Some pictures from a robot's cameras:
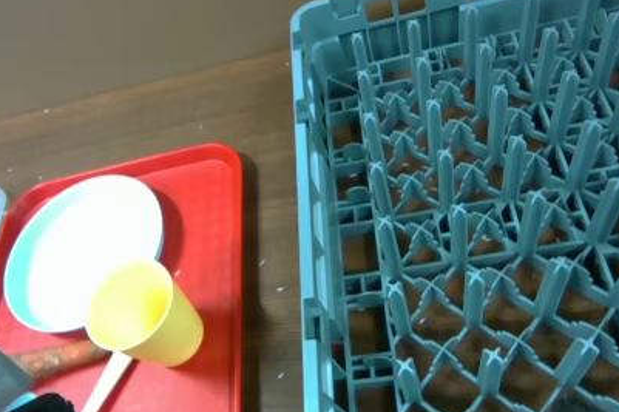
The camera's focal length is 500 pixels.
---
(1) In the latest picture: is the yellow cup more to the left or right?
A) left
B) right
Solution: A
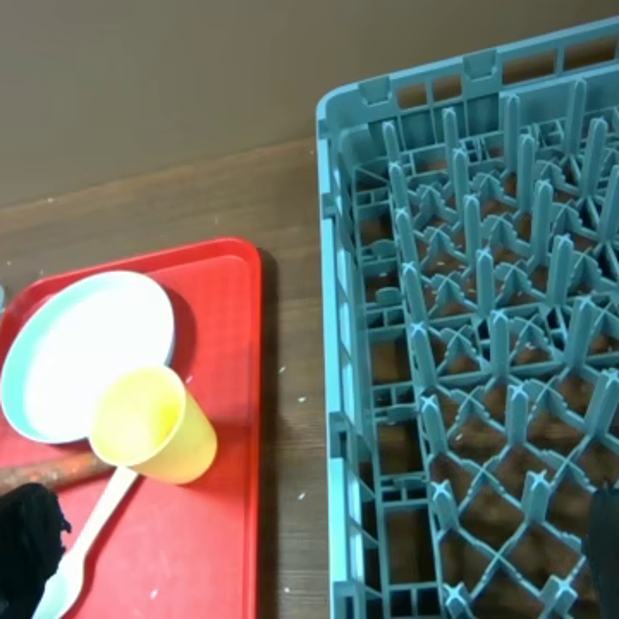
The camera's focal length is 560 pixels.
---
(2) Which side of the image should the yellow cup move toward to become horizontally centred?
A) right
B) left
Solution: A
